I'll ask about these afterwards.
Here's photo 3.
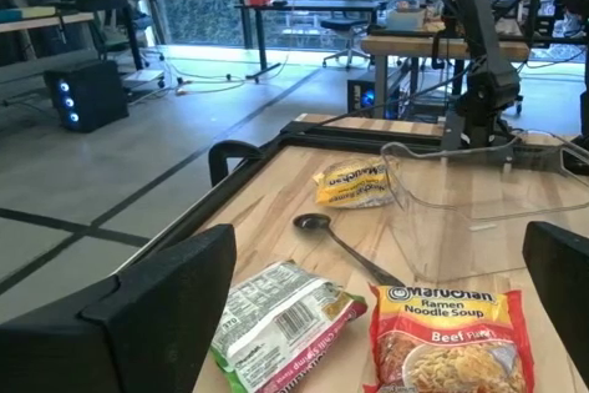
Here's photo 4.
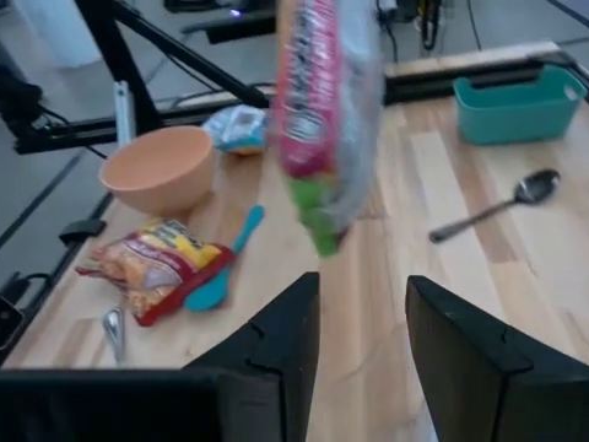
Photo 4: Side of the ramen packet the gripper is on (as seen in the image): right
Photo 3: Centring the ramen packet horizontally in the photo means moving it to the left.
